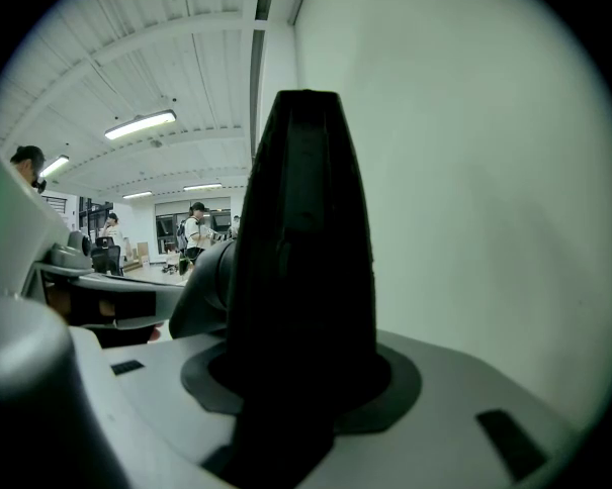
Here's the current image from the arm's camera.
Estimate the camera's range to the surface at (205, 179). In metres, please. Approx. 3.99 metres
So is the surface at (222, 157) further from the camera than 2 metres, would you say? Yes
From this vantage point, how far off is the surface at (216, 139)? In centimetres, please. Approx. 223 centimetres
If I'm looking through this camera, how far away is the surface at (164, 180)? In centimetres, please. Approx. 340 centimetres
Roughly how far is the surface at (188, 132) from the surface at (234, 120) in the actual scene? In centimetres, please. Approx. 91 centimetres
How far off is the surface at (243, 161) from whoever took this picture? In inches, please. Approx. 143 inches
